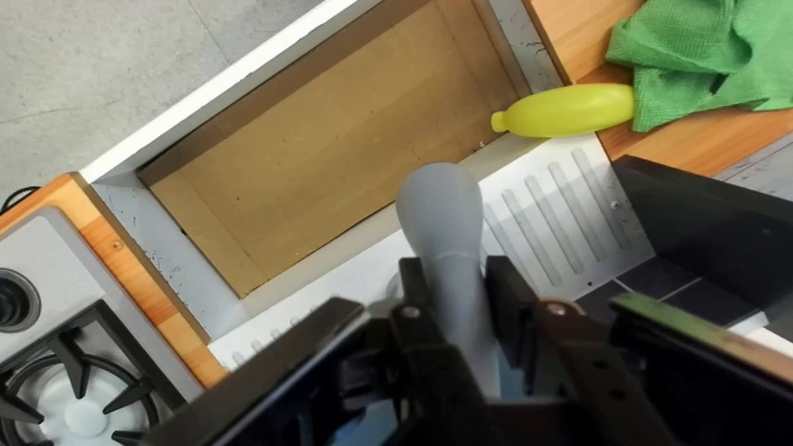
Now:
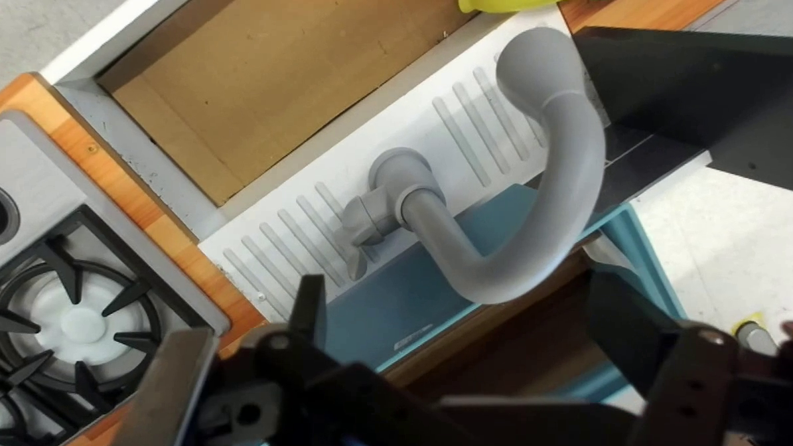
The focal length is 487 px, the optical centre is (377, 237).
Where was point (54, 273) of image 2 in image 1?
[62, 366]
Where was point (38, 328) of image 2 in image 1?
[41, 418]
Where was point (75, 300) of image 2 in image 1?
[79, 394]
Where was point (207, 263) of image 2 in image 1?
[215, 365]
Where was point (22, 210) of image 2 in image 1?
[43, 300]
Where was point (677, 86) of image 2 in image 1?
[722, 240]
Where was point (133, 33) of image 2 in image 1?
[173, 136]
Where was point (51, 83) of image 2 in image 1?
[88, 182]
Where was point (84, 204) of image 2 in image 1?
[101, 300]
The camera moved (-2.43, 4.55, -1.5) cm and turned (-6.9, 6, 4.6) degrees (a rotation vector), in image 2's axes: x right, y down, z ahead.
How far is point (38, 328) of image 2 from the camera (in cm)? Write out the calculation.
Same point in image 1: (41, 418)
Lens distortion: small
Corrected for the turn = (41, 418) rotated by (6.9, -6, -4.6) degrees = (-9, 394)
Shift in y = 394 - 328 = 66 px
Pixels from centre = 394 - 237 = 157 px
Depth = (focal length * move down - pixels from centre * move ahead) / shift = (487 * 4.55 - 157 * (-1.5)) / 66 = (2215.85 - (-235.5)) / 66 = 2451.35 / 66 = 37.1 cm
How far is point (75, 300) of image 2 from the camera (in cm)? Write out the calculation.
Same point in image 1: (79, 394)
Lens distortion: small
Corrected for the turn = (79, 394) rotated by (6.9, -6, -4.6) degrees = (28, 366)
Shift in y = 366 - 300 = 66 px
Pixels from centre = 366 - 237 = 129 px
Depth = (focal length * move down - pixels from centre * move ahead) / shift = (487 * 4.55 - 129 * (-1.5)) / 66 = (2215.85 - (-193.5)) / 66 = 2409.35 / 66 = 36.5 cm
